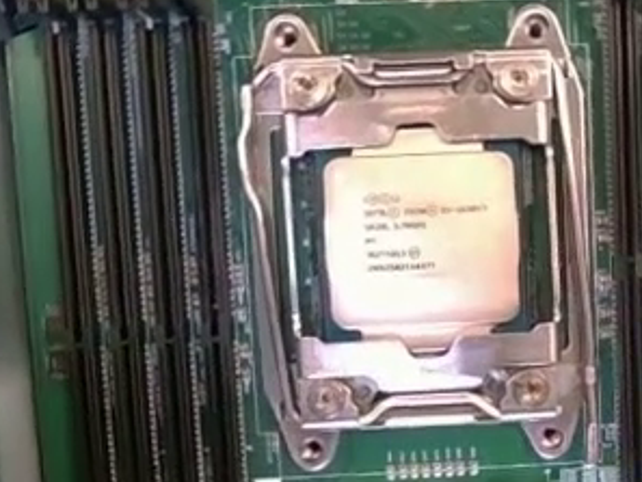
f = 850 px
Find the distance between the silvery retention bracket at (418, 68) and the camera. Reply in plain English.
That's 8 inches.
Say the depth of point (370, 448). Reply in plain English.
It's about 8 inches away.
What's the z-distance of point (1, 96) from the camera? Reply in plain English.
Estimated at 8 inches.
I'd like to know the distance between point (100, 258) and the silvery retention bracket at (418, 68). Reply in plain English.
Just about 3 inches.
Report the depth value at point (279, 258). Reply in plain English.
About 8 inches from the camera.
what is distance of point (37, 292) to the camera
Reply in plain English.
Somewhere near 8 inches.
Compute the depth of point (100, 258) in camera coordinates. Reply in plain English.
Close to 8 inches.
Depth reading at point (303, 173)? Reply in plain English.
Somewhere near 8 inches.
